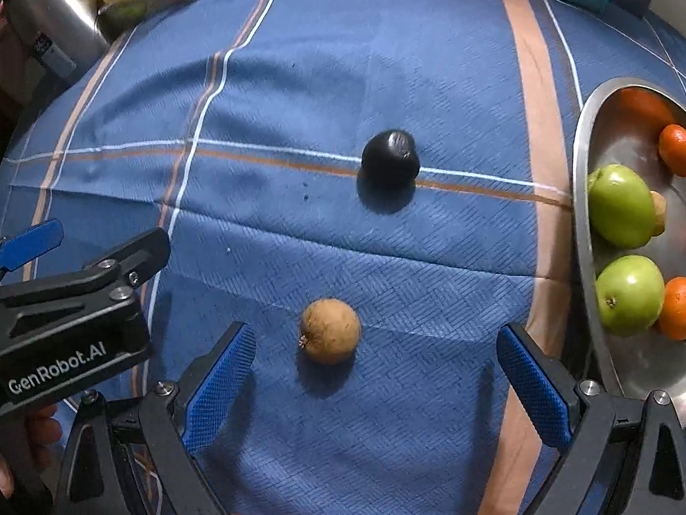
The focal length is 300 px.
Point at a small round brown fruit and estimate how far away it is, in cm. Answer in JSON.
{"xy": [330, 328], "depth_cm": 10.7}
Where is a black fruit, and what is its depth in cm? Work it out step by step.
Pixel: (390, 157)
Edge pixels: (390, 129), (390, 188)
Size in the image = 188 − 129 = 59 px
Physical size ≈ 2.7 cm
Depth = focal length × physical size ÷ size in the image = 300 × 2.7 ÷ 59 = 13.7 cm
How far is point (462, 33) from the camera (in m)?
0.158
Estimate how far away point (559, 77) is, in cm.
14.8
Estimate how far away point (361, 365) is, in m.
0.124
